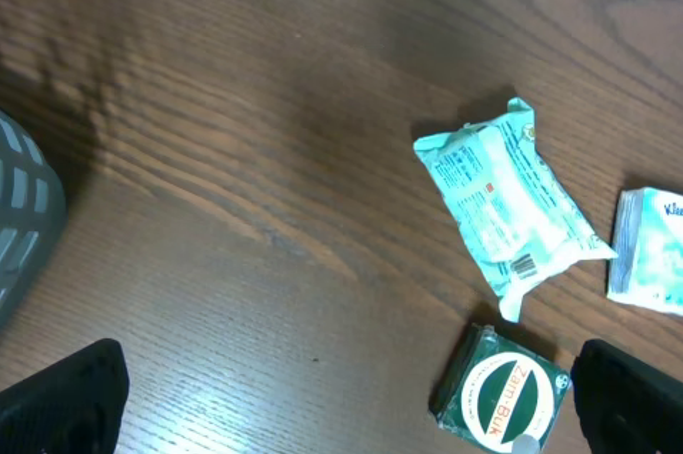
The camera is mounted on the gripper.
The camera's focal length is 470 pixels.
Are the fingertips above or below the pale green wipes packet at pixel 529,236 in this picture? Below
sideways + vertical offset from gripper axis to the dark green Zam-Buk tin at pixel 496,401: 9 cm to the right, 15 cm down
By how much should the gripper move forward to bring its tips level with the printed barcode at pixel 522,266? 16 cm
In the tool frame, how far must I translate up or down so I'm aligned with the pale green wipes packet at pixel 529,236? 6 cm down
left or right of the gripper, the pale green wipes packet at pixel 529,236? Right
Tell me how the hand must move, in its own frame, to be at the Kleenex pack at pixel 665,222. 20 cm to the right, 6 cm down, 18 cm forward
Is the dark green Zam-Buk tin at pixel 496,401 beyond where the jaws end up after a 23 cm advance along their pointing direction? No
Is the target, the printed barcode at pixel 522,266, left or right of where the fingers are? Right
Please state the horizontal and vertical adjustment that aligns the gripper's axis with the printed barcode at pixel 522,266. 10 cm to the right, 8 cm down
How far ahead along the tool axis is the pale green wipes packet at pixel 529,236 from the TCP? 17 cm
